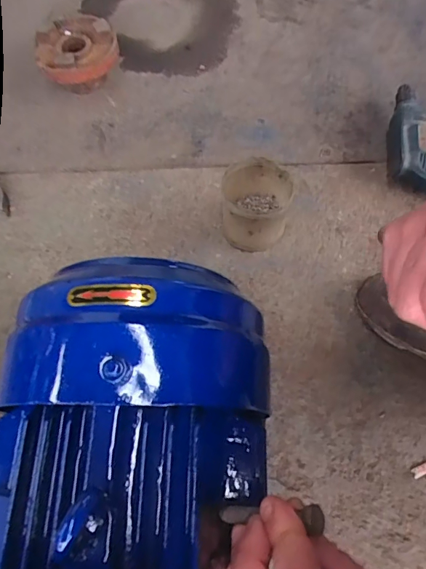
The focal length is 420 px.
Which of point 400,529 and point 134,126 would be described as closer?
point 400,529

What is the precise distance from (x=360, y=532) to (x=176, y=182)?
59.1 cm

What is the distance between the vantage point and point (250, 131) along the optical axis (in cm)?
80.4

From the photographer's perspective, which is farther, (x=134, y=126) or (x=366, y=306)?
(x=134, y=126)

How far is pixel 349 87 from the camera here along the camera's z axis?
843 mm

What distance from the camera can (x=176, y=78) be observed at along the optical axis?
86.7cm

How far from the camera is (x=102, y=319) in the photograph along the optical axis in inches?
10.71

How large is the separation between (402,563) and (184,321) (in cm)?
45.1

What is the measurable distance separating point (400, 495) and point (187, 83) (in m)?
0.802

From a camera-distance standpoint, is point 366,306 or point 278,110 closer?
point 366,306

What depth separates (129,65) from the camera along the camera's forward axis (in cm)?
89.4

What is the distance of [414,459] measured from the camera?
554 mm

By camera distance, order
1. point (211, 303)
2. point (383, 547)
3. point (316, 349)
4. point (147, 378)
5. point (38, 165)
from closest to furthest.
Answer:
point (147, 378) → point (211, 303) → point (383, 547) → point (316, 349) → point (38, 165)

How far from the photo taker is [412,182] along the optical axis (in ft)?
2.356

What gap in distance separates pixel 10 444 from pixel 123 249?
17.58 inches

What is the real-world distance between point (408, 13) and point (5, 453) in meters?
1.134

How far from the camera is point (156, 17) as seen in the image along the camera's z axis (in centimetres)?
96.0

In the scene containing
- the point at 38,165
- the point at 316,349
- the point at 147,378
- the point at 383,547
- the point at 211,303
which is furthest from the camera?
the point at 38,165

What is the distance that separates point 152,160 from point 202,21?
391 millimetres

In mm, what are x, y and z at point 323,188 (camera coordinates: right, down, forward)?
(192, -167, 736)

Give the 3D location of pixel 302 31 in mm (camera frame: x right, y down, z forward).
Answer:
(193, -546, 918)

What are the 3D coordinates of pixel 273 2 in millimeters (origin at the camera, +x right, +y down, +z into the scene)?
(138, -642, 967)

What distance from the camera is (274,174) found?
0.664m
